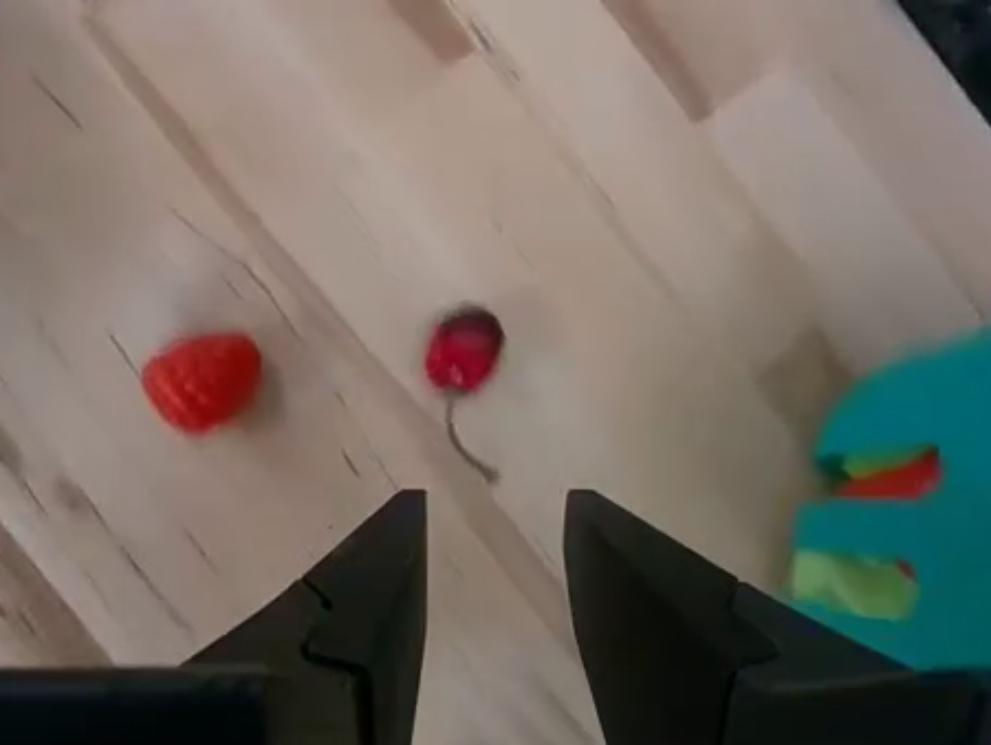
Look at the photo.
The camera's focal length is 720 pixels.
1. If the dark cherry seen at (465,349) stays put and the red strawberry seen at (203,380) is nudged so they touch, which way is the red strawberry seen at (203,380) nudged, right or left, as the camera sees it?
right
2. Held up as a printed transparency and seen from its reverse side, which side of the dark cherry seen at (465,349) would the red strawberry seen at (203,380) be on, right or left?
right
